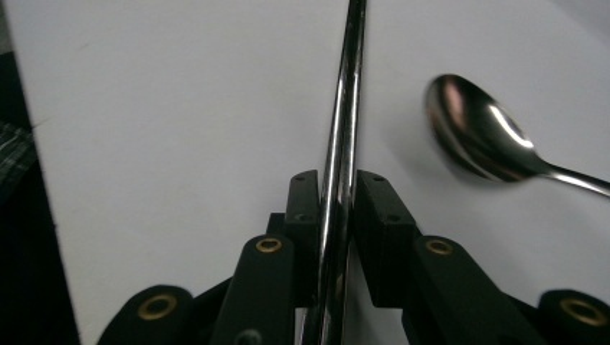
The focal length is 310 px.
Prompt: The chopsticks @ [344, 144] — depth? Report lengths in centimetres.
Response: approx. 11.1 centimetres

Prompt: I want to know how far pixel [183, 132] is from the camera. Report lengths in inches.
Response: approx. 5.1 inches

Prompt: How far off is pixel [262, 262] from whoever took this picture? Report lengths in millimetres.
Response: approx. 61 millimetres

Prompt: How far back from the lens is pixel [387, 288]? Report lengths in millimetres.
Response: approx. 72 millimetres

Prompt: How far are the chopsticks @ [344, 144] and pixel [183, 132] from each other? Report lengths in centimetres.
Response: approx. 6.7 centimetres

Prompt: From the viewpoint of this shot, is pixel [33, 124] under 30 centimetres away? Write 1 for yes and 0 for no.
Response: 1

